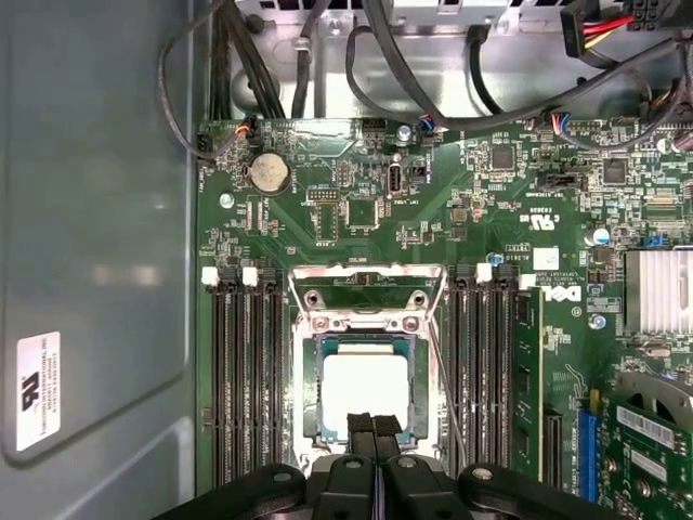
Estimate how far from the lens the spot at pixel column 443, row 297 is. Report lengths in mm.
224 millimeters
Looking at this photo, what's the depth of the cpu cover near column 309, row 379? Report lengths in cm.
22.5 centimeters
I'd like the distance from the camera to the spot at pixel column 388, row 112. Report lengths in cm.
22.7 centimeters
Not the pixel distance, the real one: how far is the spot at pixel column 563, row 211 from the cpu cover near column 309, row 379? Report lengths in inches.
6.3 inches
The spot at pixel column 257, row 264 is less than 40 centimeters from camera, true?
yep
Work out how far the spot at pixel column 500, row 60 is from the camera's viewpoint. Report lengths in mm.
239 millimeters
